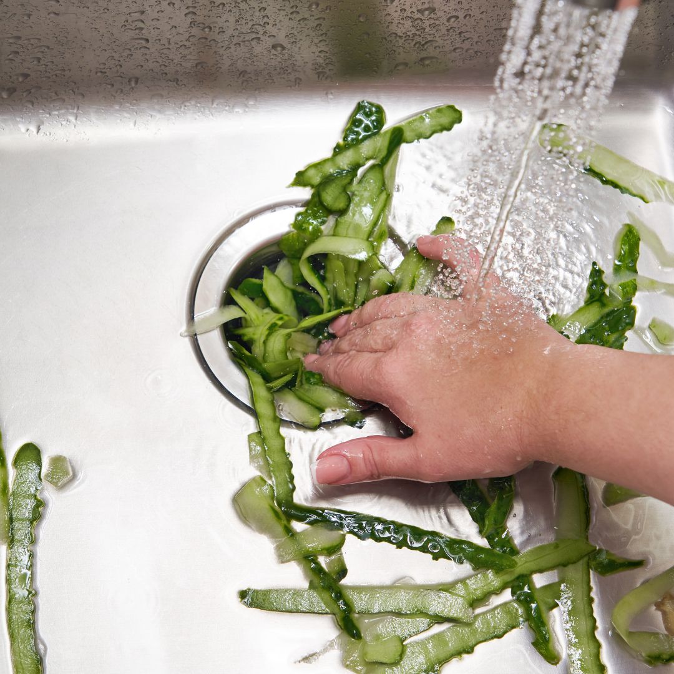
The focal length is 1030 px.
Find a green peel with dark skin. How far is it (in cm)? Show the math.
Location: (402, 536)
Edge pixels: (283, 507), (513, 564)
Apparent span = √((513 - 283)² + (564 - 507)²) = 237 px
Physical span ≈ 11.0 cm
Depth = focal length · physical span / apparent span = 1030 · 11.0 / 237 = 47.8 cm
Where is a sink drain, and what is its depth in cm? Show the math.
Location: (233, 270)
Edge pixels: (225, 229), (324, 422)
Apparent span = √((324 - 225)² + (422 - 229)²) = 217 px
Physical span ≈ 11.1 cm
Depth = focal length · physical span / apparent span = 1030 · 11.1 / 217 = 52.7 cm
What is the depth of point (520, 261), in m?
0.536
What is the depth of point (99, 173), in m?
0.544
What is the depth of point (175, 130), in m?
0.559
